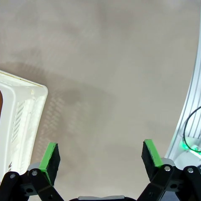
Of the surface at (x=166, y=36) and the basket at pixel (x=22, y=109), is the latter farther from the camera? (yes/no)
no
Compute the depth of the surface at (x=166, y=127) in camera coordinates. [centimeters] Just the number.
37.2
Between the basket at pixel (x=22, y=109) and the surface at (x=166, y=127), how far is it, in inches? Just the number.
13.5
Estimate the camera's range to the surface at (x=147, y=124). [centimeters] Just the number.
36.8
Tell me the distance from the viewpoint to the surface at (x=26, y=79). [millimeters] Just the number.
339
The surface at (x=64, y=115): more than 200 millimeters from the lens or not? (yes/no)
yes
